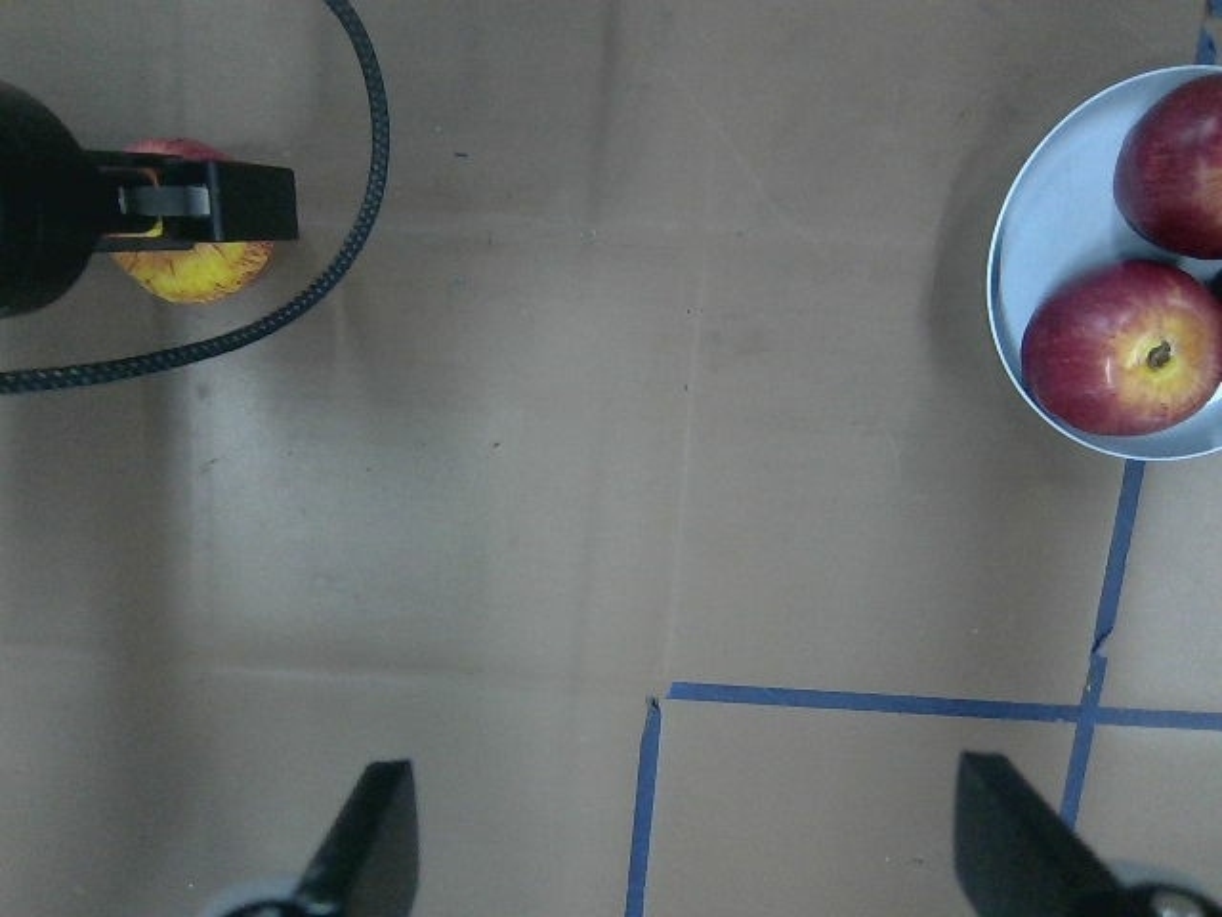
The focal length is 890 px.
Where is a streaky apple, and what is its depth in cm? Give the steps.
Location: (1121, 348)
Edge pixels: (1121, 262), (1121, 434)
Size in the image = 434 - 262 = 172 px
Physical size ~ 7.6 cm
Distance from the camera = focal length * physical size / size in the image = 890 * 7.6 / 172 = 39.3 cm
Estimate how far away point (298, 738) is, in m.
0.48
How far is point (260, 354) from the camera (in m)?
0.44
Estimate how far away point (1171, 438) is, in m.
0.43
